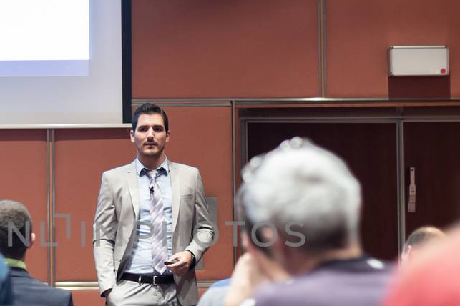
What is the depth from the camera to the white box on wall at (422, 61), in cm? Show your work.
Edges: (388, 61), (448, 61)
Actual size parallel to the image plane ~ 36.9 cm
Size in the image = 448 - 388 = 60 px
Focal length ~ 940 px
Distance = focal length * actual size / size in the image = 940 * 36.9 / 60 = 578.1 cm
